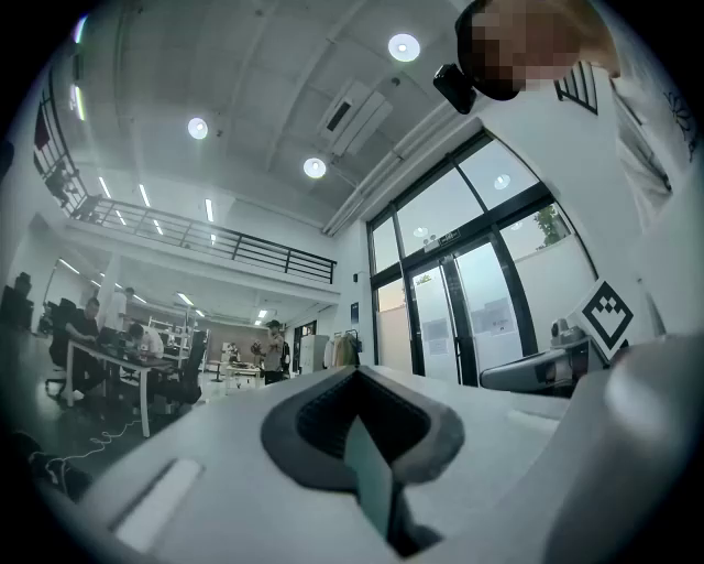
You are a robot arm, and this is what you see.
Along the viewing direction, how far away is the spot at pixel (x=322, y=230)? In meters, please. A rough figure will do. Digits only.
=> 5.0
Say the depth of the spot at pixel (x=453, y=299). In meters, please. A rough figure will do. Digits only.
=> 2.2
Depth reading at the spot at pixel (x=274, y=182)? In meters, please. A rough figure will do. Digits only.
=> 4.3
